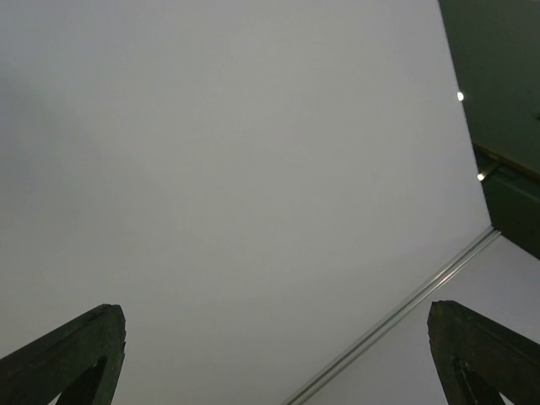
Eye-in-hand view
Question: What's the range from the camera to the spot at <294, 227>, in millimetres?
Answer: 573mm

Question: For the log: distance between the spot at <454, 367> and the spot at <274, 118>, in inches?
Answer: 15.5in

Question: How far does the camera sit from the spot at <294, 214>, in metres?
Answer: 0.557m

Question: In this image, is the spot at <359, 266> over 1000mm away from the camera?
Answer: no

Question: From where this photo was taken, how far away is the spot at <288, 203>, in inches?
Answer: 21.1in

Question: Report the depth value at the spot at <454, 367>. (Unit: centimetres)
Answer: 8.1cm

